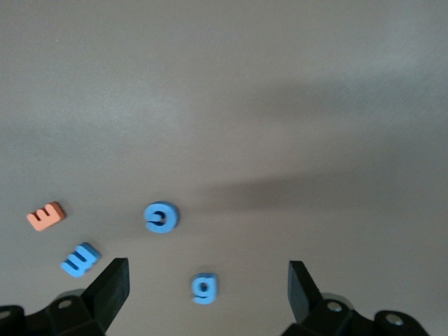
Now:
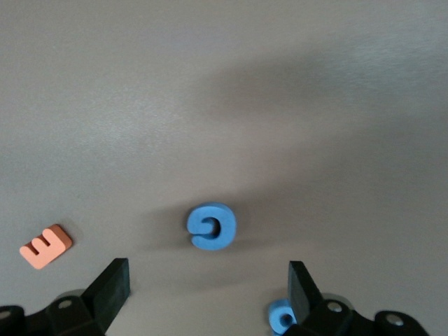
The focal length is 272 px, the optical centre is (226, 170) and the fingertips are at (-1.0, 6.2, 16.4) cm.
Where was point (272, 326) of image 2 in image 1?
[193, 291]
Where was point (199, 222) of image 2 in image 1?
[152, 213]
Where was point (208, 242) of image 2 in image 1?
[157, 227]
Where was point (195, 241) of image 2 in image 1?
[148, 225]
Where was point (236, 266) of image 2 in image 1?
[174, 246]
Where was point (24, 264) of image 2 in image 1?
[28, 226]
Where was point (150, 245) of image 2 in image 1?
[119, 224]
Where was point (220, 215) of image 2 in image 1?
[167, 211]
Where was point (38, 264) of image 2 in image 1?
[39, 227]
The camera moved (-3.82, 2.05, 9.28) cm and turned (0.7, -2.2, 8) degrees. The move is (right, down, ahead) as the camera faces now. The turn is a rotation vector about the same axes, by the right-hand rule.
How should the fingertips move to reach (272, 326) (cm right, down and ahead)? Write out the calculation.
Match in image 1: (193, 291)
Lens distortion: small
With the camera's turn undone = (193, 291) rotated by (-0.7, 2.2, -8) degrees = (221, 297)
Shift in x = 221 - 272 = -51 px
Pixels from centre = 221 - 226 = -5 px
Depth = (focal length × move right - pixels from centre × move ahead) / shift = (272 × (-3.82) - (-5) × 9.28) / (-51) = (-1039.04 - (-46.4)) / (-51) = -992.64 / (-51) = 19.5 cm
Right of the camera ≈ 3.4 cm
Down from the camera ≈ 11.3 cm
From the fingertips = (right, down, depth) - fingertips = (3.4, 11.3, 19.5) - (-1.0, 6.2, 16.4) = (4.4, 5.1, 3.1) cm
Would closing now pinch that exact spot? no
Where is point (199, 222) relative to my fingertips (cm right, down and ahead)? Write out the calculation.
Match in image 1: (152, 213)
Lens distortion: small
With the camera's turn undone = (152, 213) rotated by (-0.7, 2.2, -8) degrees = (170, 225)
Shift in x = 170 - 199 = -29 px
Pixels from centre = 170 - 226 = -56 px
Depth = (focal length × move right - pixels from centre × move ahead) / shift = (272 × (-3.82) - (-56) × 9.28) / (-29) = (-1039.04 - (-519.68)) / (-29) = -519.36 / (-29) = 17.9 cm
Right of the camera = (x - centre x) × depth / focal length = (199 - 226) × 17.9 / 272 = -1.8 cm
Down from the camera = (y - centre y) × depth / focal length = (222 - 170) × 17.9 / 272 = 3.4 cm
From the fingertips = (right, down, depth) - fingertips = (-1.8, 3.4, 17.9) - (-1.0, 6.2, 16.4) = (-0.8, -2.8, 1.5) cm
Would closing now pinch that exact spot? no
